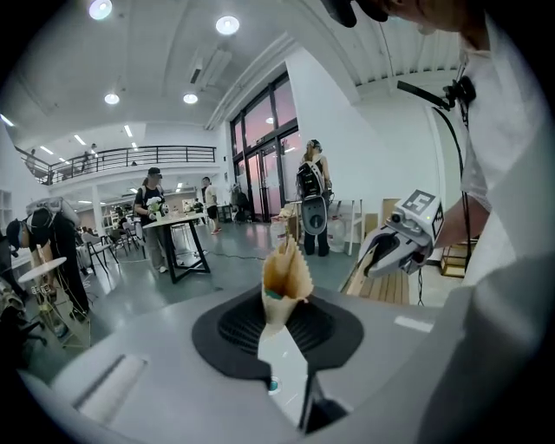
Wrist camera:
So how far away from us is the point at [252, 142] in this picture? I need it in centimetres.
405.0
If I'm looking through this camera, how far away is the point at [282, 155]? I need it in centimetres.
344.6
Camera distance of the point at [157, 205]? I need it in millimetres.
1121
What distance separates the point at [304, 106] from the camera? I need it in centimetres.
226.2
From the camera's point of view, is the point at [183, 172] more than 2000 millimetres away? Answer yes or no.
yes
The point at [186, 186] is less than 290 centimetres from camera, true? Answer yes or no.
no
